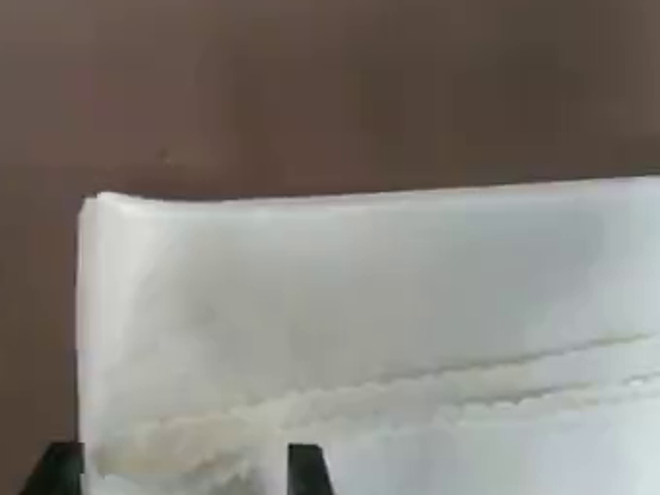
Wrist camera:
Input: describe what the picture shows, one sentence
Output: A close-up of a folded white cloth or paper-like sheet with creased, frayed-looking edges on a brown surface, with two dark gripper tips at the bottom of the frame.
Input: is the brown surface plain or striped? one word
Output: Plain
Input: Distance of the spot located at (478,323) from the lens? Roughly is fine.
Output: 19 cm
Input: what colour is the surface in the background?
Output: The surface is brown.
